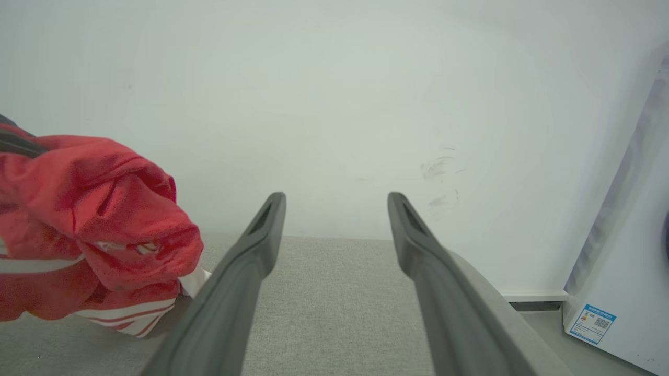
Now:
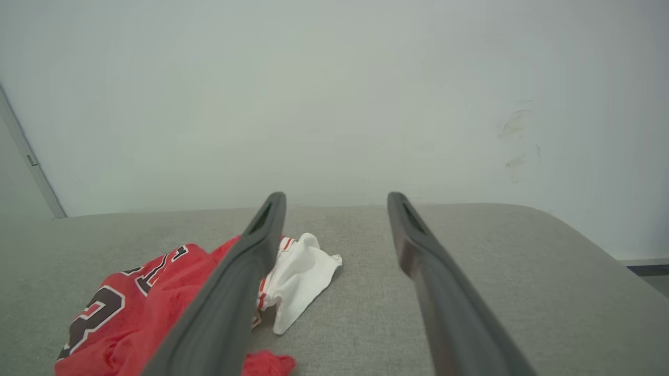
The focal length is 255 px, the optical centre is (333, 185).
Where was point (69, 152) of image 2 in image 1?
out of view
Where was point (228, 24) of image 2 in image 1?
[162, 24]
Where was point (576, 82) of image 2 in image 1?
[490, 138]
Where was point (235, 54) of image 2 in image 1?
[167, 58]
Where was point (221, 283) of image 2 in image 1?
on the gripper
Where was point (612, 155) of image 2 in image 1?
[515, 204]
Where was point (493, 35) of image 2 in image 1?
[425, 86]
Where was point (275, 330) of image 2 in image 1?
out of view
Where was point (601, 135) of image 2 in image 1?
[508, 185]
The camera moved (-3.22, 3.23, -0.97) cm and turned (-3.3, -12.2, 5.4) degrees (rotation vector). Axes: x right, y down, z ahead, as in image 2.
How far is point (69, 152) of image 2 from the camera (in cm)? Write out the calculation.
Same point in image 1: out of view, so can't triangulate
Depth by eye: about 76.0 cm
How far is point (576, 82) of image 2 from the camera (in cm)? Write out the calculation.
Same point in image 1: (490, 138)
Lens distortion: too large to triangulate
Depth by eye: about 54.4 cm
